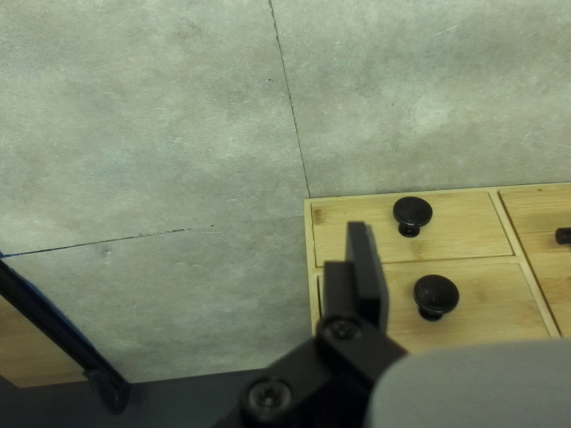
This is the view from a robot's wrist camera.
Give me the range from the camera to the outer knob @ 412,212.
Approximately 38.2 cm.

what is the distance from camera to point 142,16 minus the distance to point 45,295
Approximately -22.2 cm.

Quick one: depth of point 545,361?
Approximately 7.6 cm.

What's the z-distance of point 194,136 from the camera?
Approximately 38.6 cm.

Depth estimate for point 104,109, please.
Approximately 36.6 cm.

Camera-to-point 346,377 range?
Approximately 10.0 cm.

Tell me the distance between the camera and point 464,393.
Approximately 7.2 cm.

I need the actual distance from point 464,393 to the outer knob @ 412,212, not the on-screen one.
Approximately 32.0 cm.

